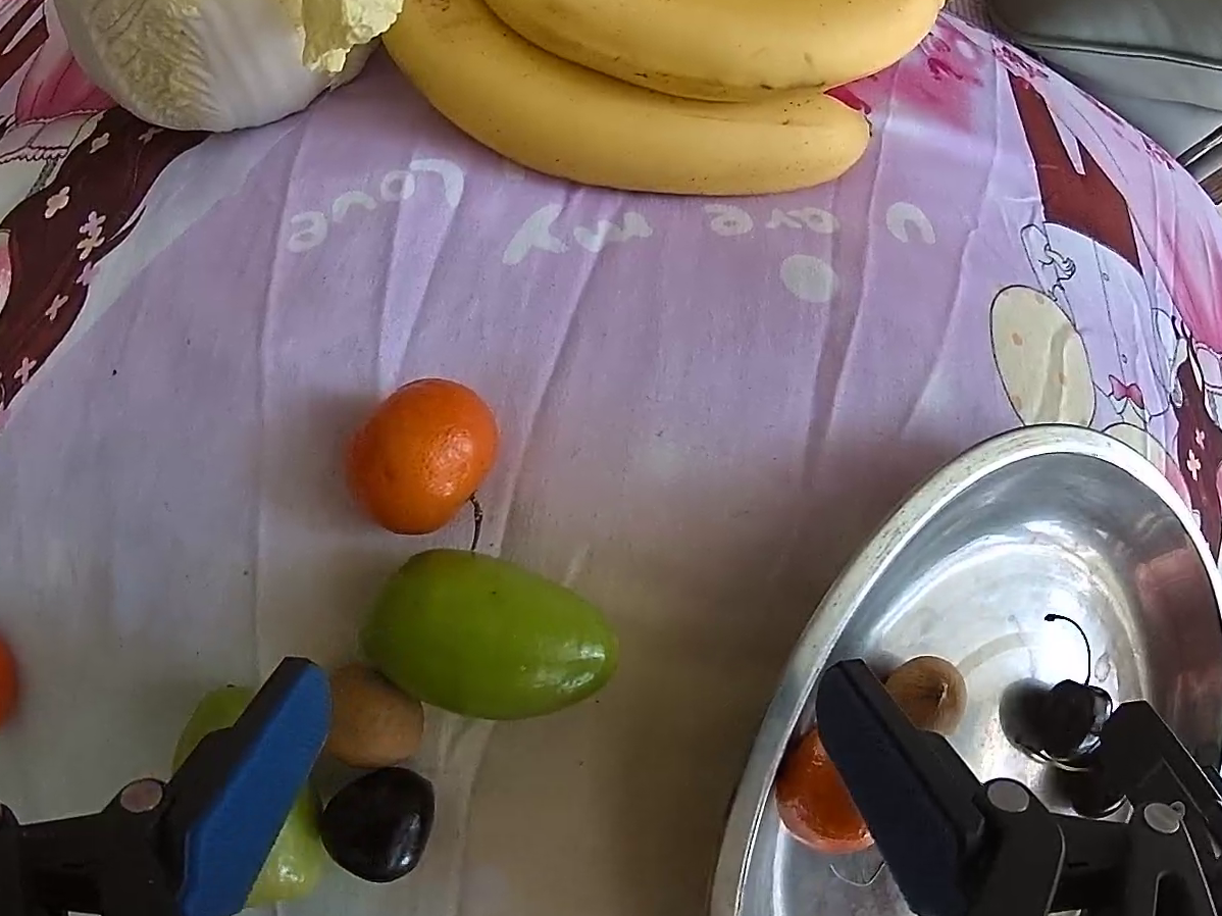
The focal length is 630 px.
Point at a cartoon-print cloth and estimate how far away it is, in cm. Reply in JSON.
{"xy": [70, 363], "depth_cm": 15.0}
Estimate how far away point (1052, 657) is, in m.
0.158
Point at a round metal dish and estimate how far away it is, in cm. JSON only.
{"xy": [1045, 520], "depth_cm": 15.8}
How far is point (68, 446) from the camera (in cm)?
14.5
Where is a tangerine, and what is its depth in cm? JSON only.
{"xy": [421, 451], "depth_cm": 12.8}
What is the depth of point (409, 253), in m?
0.163
